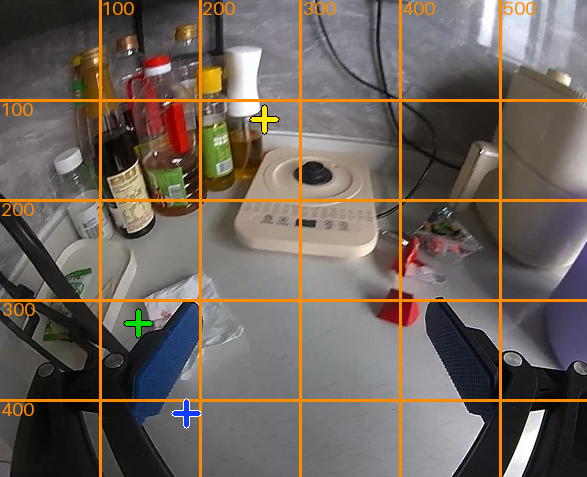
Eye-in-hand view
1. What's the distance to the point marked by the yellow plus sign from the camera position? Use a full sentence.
In this image, the depth of the point marked by the yellow plus sign is roughly 455 mm.
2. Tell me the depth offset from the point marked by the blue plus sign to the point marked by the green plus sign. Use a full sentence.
Relative to the camera, the point marked by the green plus sign is deeper than the point marked by the blue plus sign by 61 mm.
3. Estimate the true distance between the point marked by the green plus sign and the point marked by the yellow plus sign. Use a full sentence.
The straight-line distance between the point marked by the green plus sign and the point marked by the yellow plus sign is 374 mm.
